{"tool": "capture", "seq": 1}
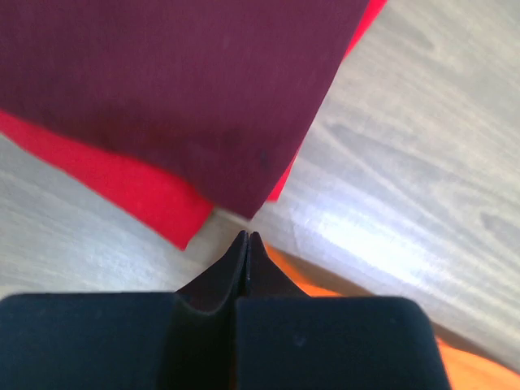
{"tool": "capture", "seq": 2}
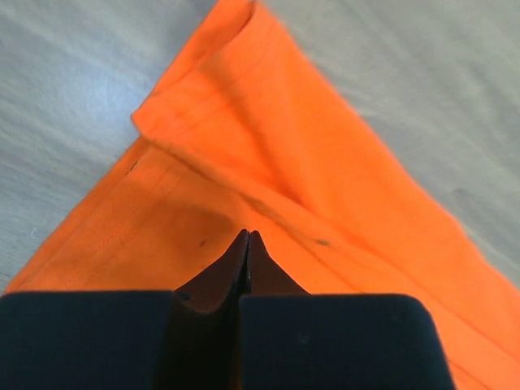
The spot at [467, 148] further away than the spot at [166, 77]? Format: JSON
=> {"value": true}
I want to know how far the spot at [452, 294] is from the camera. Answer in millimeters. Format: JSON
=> {"value_mm": 228}
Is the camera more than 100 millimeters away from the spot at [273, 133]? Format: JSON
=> {"value": true}
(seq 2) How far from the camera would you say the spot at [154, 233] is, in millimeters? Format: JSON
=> {"value_mm": 162}
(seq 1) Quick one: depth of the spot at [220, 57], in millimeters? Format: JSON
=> {"value_mm": 126}
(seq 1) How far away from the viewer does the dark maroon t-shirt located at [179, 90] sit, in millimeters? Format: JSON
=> {"value_mm": 125}
